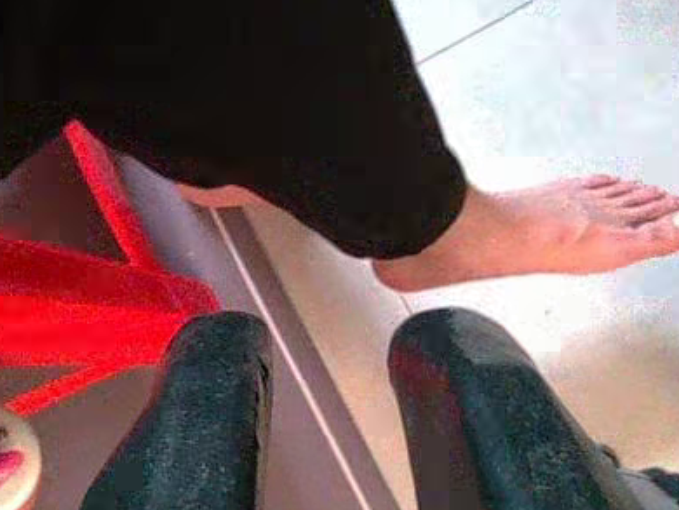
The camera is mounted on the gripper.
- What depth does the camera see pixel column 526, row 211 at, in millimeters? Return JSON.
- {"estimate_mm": 509}
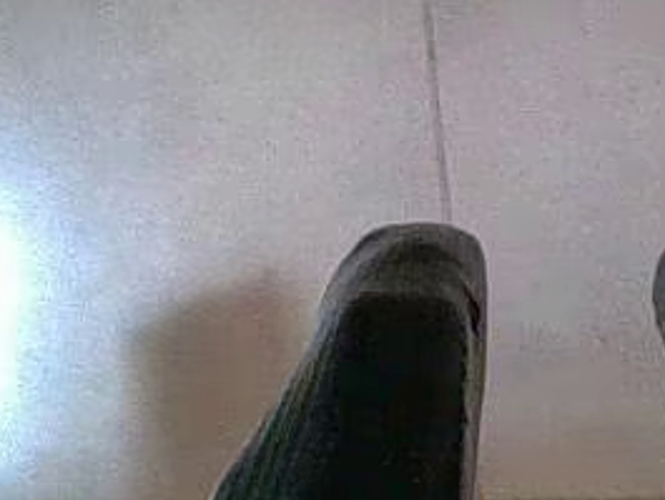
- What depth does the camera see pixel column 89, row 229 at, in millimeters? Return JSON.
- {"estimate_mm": 704}
